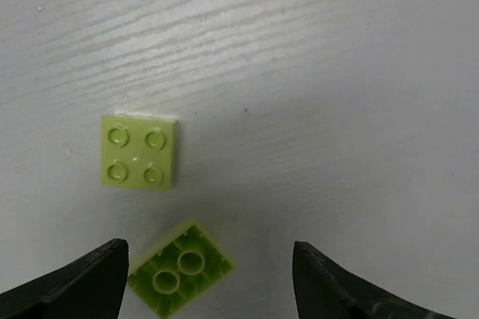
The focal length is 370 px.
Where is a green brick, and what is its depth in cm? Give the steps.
Location: (186, 263)
Opposite edges: (143, 300), (211, 241)
Apparent size = sqrt((211 - 143)^2 + (300 - 241)^2) = 90 px
Physical size ≈ 4.6 cm
Distance from the camera = focal length * physical size / apparent size = 370 * 4.6 / 90 = 18.9 cm
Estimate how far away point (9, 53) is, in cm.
17.0
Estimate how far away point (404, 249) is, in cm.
20.2
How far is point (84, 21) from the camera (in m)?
0.167
